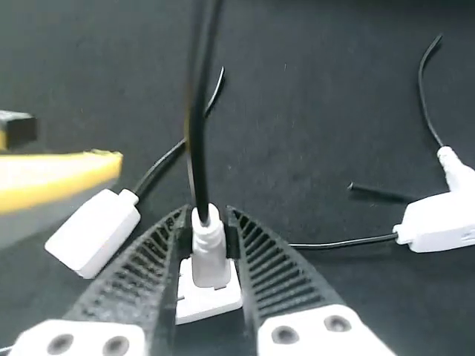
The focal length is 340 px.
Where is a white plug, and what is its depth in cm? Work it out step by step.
Location: (208, 259)
Edge pixels: (192, 246), (225, 246)
Size in the image = 225 - 192 = 33 px
Actual size: about 1.2 cm
Depth = focal length * actual size / size in the image = 340 * 1.2 / 33 = 12.4 cm
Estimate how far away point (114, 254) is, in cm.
20.8
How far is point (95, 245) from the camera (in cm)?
19.1
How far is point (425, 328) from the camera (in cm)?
17.1
